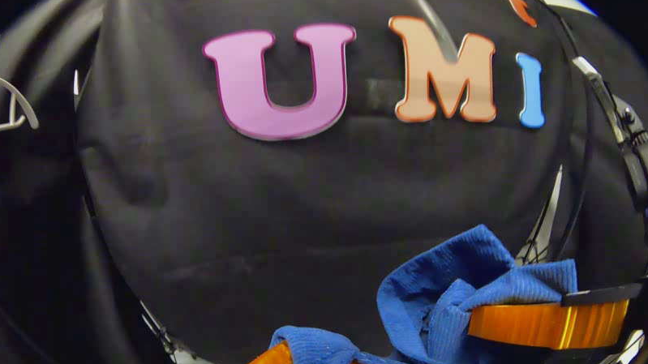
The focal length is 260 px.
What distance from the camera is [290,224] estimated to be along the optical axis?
1.772ft

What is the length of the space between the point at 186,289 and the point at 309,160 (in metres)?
0.470

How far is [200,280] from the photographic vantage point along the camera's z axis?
1.754ft

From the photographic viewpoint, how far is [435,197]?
22.94 inches

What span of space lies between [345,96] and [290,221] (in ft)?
1.041

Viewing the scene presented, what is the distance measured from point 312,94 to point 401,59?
21.8 cm

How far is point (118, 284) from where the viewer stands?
44.6 cm

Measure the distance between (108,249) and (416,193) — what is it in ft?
2.520

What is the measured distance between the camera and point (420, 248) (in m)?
0.610

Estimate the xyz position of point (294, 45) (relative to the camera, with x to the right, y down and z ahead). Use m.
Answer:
(-0.052, -0.317, 0.457)

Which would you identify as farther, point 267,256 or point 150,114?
point 267,256

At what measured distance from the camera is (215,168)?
488mm

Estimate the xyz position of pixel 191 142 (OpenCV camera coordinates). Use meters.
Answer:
(-0.260, -0.099, 0.468)

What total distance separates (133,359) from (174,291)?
264mm

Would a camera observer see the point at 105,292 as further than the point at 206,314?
No

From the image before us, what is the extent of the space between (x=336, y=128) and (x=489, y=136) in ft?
1.334

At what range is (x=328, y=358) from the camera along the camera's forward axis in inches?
3.63

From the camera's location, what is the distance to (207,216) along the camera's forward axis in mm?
506

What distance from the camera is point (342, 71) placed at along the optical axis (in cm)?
48.3

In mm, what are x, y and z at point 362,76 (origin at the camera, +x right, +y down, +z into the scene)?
(82, -248, 491)

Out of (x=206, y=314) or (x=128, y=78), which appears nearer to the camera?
(x=128, y=78)
